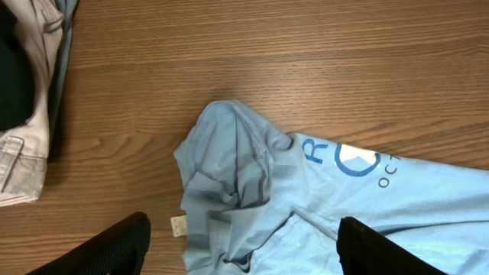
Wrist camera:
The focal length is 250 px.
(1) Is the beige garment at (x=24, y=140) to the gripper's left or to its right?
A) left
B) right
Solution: A
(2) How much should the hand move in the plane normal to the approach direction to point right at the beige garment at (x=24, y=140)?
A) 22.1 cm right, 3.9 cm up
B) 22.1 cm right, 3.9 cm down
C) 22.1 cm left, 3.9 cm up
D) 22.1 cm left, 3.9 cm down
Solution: D
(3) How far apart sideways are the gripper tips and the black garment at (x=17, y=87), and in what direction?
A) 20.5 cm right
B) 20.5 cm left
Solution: B
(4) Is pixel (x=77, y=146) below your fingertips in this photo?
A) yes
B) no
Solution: B
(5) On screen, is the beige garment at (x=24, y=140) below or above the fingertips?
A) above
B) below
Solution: A
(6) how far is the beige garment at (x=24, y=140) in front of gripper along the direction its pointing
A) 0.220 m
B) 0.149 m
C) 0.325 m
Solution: B
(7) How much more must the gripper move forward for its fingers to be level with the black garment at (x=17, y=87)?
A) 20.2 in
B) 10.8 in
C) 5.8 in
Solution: C
